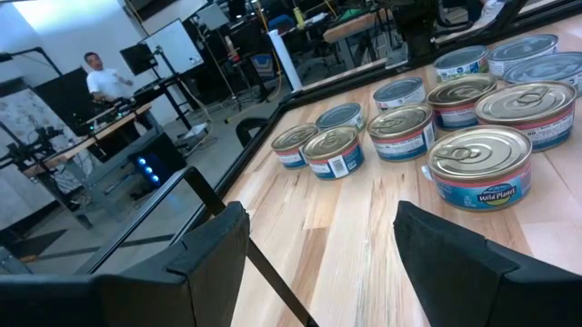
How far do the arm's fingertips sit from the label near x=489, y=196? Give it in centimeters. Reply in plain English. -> The distance from the fingertips to the label near x=489, y=196 is 21.2 centimeters.
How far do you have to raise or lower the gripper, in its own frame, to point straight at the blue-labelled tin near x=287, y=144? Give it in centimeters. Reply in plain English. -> The up/down move of the end effector in its own frame that lines it up with the blue-labelled tin near x=287, y=144 is 7.6 centimeters down.
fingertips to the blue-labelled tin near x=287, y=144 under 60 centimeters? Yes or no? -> Yes
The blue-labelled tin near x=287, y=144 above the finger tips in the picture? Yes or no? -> Yes.
